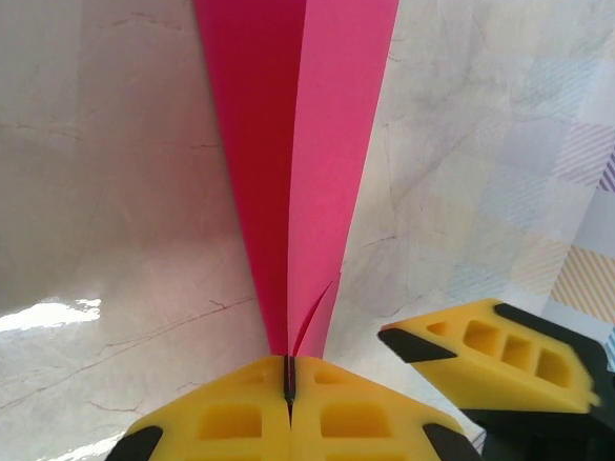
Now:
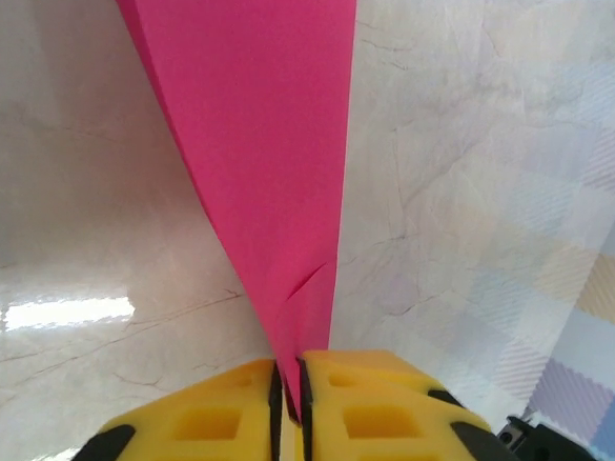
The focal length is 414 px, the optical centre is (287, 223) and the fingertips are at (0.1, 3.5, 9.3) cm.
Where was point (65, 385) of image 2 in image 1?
[32, 420]
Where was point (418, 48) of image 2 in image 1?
[411, 39]
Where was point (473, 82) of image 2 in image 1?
[463, 75]
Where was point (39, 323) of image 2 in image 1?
out of view
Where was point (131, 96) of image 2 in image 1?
[103, 87]
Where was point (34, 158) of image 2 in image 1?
out of view
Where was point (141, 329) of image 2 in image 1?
[118, 351]
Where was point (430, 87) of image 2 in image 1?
[422, 81]
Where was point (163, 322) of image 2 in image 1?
[143, 341]
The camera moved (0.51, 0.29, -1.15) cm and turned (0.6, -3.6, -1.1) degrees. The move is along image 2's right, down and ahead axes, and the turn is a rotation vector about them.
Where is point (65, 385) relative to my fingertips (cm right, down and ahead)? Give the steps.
Match in image 1: (32, 420)
Lens distortion: small
Without the rotation = (32, 420) rotated by (-0.6, 3.6, 1.1) degrees = (62, 414)
Shift in y = 414 - 385 = 29 px
Pixels from centre = 414 - 223 = 191 px
Depth = (focal length · move down - pixels from centre · move ahead) / shift = (414 · 0.29 - 191 · (-1.15)) / 29 = (120.06 - (-219.65)) / 29 = 339.71 / 29 = 11.7 cm
Right of the camera = (x - centre x) · depth / focal length = (65 - 287) · 11.7 / 414 = -6.3 cm
Down from the camera = (y - centre y) · depth / focal length = (385 - 223) · 11.7 / 414 = 4.6 cm
From the fingertips = (right, down, depth) - fingertips = (-6.3, 4.6, 11.7) - (0.1, 3.5, 9.3) = (-6.4, 1.1, 2.4) cm
Between the fingers? no
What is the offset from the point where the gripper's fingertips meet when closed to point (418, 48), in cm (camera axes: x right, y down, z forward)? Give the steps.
Match in image 1: (411, 39)
Lens distortion: small
Without the rotation = (411, 39) rotated by (-0.6, 3.6, 1.1) degrees = (443, 43)
Shift in x = 443 - 418 = 25 px
Pixels from centre = 443 - 287 = 156 px
Depth = (focal length · move right - pixels from centre · move ahead) / shift = (414 · 0.51 - 156 · (-1.15)) / 25 = (211.14 - (-179.4)) / 25 = 390.54 / 25 = 15.6 cm
Right of the camera = (x - centre x) · depth / focal length = (418 - 287) · 15.6 / 414 = 4.9 cm
Down from the camera = (y - centre y) · depth / focal length = (48 - 223) · 15.6 / 414 = -6.6 cm
From the fingertips = (right, down, depth) - fingertips = (4.9, -6.6, 15.6) - (0.1, 3.5, 9.3) = (4.8, -10.1, 6.3) cm
Between the fingers? no
